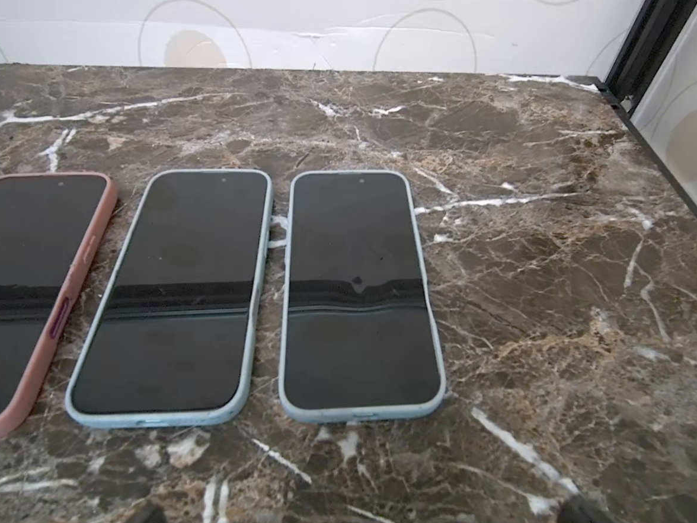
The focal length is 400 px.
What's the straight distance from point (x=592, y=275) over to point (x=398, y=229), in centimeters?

11.4 centimeters

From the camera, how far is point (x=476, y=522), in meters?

0.144 meters

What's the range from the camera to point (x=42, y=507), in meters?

0.149 meters

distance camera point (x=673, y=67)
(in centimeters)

36.9 centimeters

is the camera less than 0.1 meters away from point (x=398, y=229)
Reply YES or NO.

NO

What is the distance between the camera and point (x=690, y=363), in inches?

7.4 inches

